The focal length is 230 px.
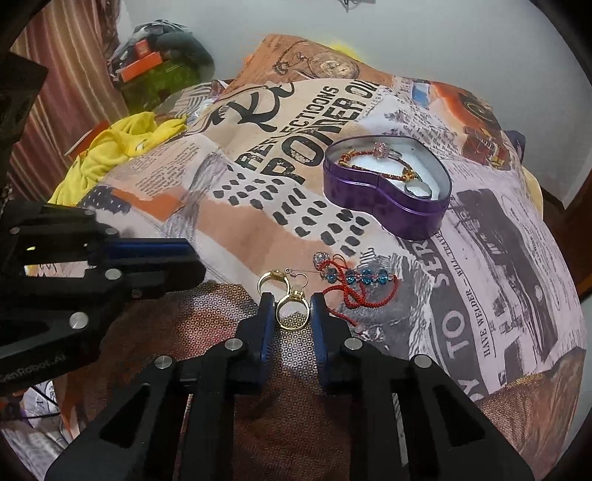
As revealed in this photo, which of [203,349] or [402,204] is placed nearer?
[203,349]

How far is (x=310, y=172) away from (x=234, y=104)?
0.521ft

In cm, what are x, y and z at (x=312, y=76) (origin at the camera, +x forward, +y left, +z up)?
(41.4, -5.5, 38.3)

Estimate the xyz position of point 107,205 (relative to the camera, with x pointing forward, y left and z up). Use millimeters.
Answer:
(140, 147, 31)

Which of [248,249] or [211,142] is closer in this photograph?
[248,249]

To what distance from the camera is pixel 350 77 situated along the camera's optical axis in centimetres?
42.1

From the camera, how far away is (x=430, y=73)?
81.2cm

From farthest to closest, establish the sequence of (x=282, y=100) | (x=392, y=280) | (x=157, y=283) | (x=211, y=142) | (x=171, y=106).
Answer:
(x=171, y=106)
(x=282, y=100)
(x=211, y=142)
(x=392, y=280)
(x=157, y=283)

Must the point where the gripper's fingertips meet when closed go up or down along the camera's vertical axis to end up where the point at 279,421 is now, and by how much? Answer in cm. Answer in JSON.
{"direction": "down", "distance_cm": 4.2}

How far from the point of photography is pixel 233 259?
0.423 ft

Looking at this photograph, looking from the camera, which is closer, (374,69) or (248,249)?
(248,249)

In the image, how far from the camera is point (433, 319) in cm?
10.5

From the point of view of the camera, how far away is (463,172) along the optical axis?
0.182m

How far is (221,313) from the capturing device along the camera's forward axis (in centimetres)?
11.3

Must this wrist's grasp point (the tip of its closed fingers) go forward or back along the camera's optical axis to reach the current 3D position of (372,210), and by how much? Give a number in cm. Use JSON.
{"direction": "forward", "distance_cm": 2.8}

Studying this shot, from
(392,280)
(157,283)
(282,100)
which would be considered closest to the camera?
(157,283)

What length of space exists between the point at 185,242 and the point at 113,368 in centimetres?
8.5

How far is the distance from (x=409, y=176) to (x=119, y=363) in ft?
0.735

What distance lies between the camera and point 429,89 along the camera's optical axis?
1.439 feet

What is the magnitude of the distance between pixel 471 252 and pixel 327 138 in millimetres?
166

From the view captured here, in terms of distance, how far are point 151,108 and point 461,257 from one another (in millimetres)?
1752

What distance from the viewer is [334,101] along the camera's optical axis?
0.854 ft

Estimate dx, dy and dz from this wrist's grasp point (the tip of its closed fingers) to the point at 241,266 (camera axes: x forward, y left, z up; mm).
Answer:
(0, 28, 24)

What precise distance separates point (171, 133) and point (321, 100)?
352 millimetres

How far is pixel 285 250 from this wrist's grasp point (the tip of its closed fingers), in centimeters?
3.6

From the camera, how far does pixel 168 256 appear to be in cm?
10.5

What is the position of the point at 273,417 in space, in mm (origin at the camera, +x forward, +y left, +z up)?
(81, 7, -78)
